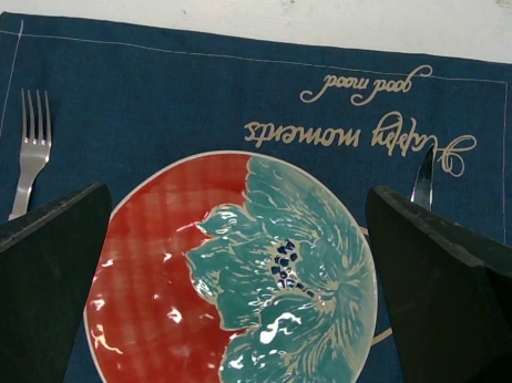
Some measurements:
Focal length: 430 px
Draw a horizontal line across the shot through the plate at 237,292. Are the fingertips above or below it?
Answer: Above
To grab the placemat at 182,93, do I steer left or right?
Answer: Left
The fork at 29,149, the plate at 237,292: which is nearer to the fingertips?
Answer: The plate
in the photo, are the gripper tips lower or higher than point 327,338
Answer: Higher
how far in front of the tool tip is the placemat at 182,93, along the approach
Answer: About 18.1 cm
